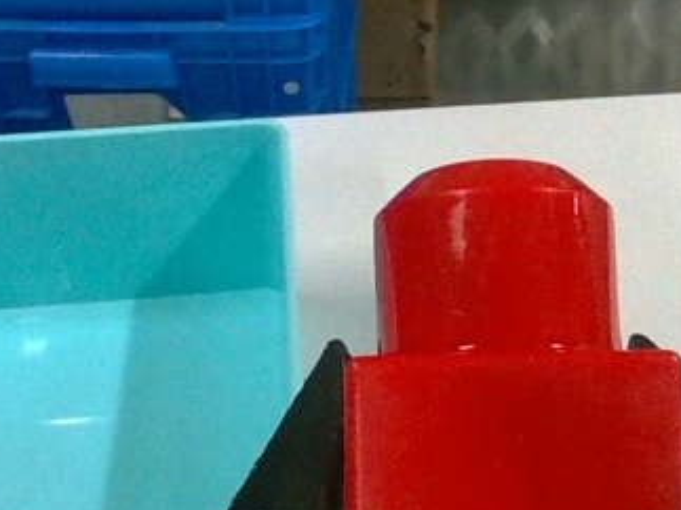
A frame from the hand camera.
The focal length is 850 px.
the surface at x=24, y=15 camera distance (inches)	24
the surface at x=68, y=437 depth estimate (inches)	15
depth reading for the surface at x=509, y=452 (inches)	3
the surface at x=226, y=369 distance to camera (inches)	16
